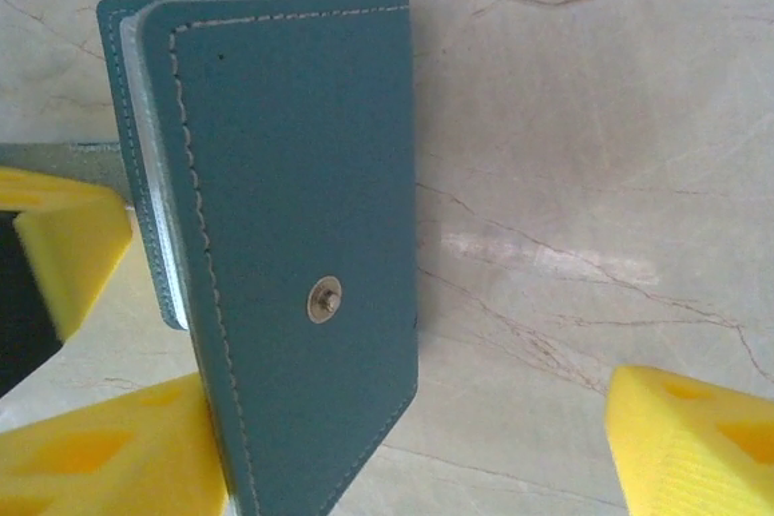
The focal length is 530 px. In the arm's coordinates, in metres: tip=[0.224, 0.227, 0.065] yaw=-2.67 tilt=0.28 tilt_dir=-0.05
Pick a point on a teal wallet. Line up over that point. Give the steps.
Teal wallet: at (264, 108)
Spot straight below the gripper: (468, 265)
Gap right in the picture ≈ -0.022 m
Gap up in the picture ≈ 0.050 m
Picture right, in the arm's axes = (cos(yaw), sin(yaw)) = (cos(-2.67), sin(-2.67)) = (-0.891, -0.454)
Picture up, in the arm's axes = (-sin(yaw), cos(yaw)) = (0.454, -0.891)
Move = gap right × picture right + gap up × picture up = -0.022 × (-0.891, -0.454) + 0.050 × (0.454, -0.891) = (0.042, -0.035) m
Target = tip + move = (0.224, 0.227) + (0.042, -0.035) = (0.266, 0.192) m
Distance to move = √(0.042² + (-0.035)²) = 0.055 m
Already lined up (within 0.02 m)? 0.055 ≥ 0.02, so no
